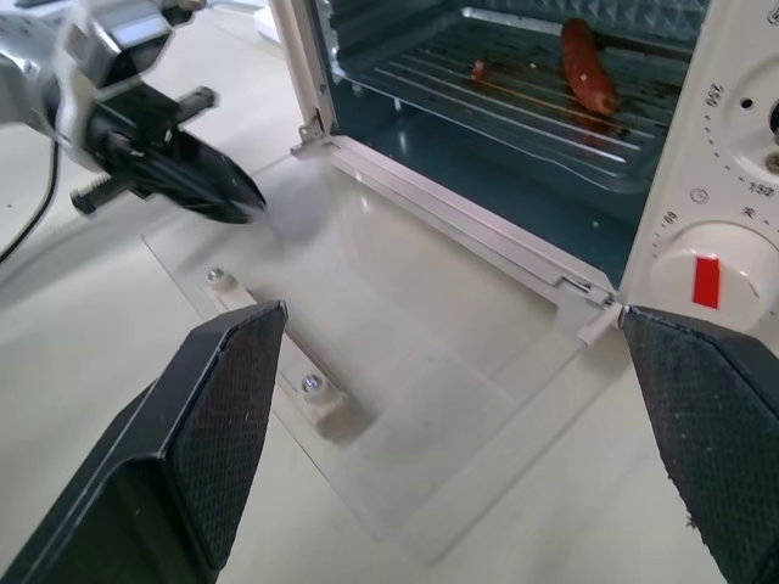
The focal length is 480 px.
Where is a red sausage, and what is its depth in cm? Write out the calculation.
Pixel: (588, 67)
Endpoints: (566, 77), (600, 63)
Apparent span = sqrt((600 - 566)^2 + (77 - 63)^2) = 37 px
Actual span: about 2.2 cm
Depth = focal length * actual span / apparent span = 480 * 2.2 / 37 = 28.5 cm
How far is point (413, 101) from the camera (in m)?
0.315
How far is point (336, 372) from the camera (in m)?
0.259
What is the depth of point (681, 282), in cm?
18.1
